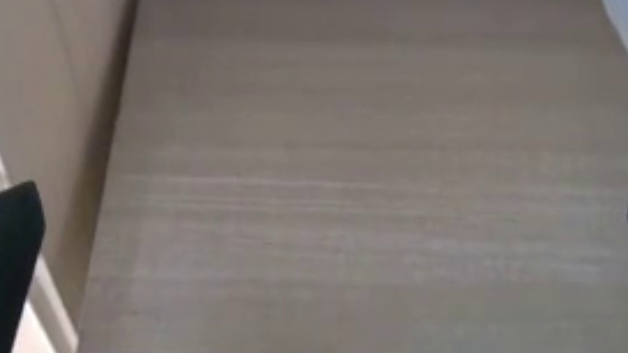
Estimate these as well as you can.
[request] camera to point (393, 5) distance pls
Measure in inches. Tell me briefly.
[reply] About 24.6 inches.
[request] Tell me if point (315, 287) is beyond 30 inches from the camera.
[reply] No.
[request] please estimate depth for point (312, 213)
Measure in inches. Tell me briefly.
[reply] Approximately 19.4 inches.
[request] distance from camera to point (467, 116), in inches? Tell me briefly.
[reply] Estimated at 21.9 inches.
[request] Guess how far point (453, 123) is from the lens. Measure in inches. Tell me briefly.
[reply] 21.7 inches, roughly.
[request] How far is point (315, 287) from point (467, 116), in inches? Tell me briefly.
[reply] About 7.1 inches apart.
